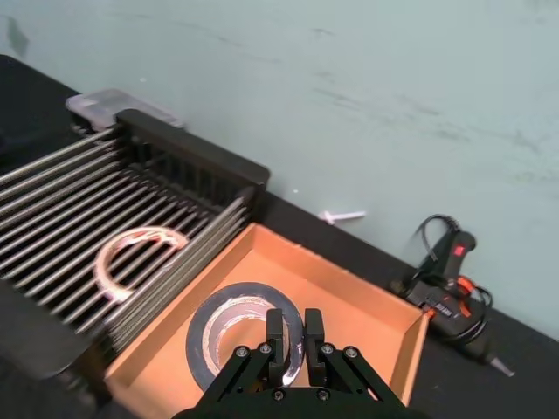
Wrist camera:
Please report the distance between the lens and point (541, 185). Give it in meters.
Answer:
0.314
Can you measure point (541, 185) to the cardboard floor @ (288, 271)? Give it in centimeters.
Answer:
25.9
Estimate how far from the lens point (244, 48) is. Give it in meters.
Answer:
0.411
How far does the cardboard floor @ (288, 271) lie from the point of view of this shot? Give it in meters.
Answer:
0.387
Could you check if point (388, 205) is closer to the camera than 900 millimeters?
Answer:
Yes.
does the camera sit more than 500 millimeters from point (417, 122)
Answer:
No.
